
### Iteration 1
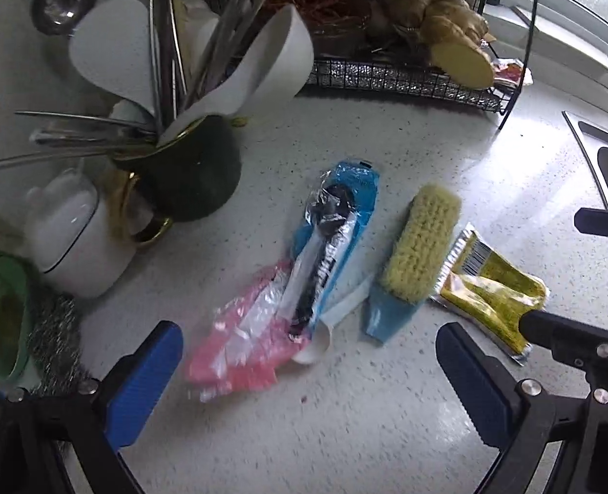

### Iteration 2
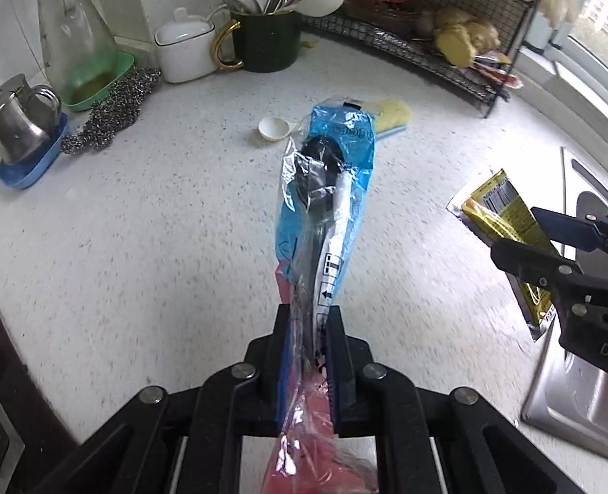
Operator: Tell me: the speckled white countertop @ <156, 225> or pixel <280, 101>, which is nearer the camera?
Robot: The speckled white countertop @ <156, 225>
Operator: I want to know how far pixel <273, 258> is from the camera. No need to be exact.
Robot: 21 cm
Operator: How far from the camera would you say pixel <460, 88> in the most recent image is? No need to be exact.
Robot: 32 cm
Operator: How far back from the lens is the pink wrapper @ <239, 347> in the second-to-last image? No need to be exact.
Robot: 16 cm
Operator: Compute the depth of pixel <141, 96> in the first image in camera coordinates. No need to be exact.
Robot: 13 cm
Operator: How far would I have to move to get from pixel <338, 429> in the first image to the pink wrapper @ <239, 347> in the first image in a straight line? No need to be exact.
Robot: 7 cm
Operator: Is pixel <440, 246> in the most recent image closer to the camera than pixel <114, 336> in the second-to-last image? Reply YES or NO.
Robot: NO
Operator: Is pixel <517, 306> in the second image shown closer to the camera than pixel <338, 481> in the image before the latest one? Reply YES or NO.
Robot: NO
